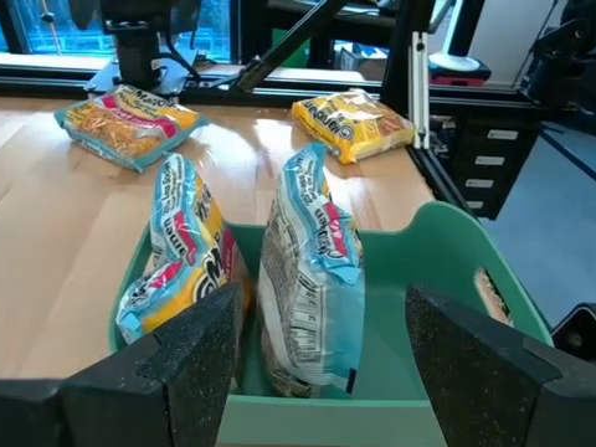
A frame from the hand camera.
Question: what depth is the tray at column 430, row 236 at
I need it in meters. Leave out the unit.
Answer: 0.284

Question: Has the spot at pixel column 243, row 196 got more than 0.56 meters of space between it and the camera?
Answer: nope

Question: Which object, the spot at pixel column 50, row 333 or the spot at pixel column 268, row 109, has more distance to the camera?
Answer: spot at pixel column 268, row 109

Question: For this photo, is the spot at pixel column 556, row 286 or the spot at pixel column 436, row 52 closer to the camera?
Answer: spot at pixel column 556, row 286

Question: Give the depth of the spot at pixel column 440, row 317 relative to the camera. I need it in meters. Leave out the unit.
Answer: 0.087

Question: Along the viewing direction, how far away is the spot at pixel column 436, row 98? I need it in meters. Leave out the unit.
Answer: 0.604

